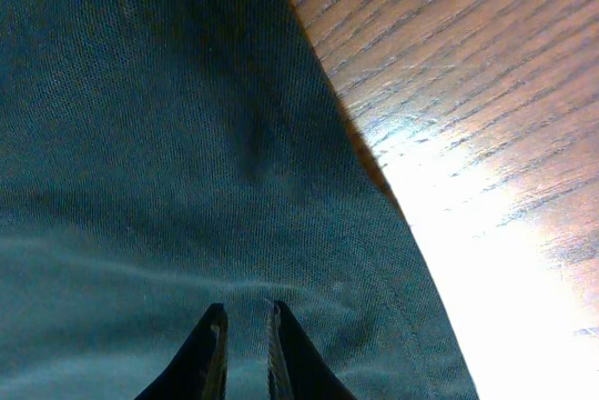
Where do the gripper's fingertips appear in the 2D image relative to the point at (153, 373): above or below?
above
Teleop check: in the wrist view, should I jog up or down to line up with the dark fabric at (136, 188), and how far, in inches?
up 0.9
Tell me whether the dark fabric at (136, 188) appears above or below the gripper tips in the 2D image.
above
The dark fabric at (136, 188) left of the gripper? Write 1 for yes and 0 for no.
1
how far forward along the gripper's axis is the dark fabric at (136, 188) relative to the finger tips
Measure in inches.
1.6
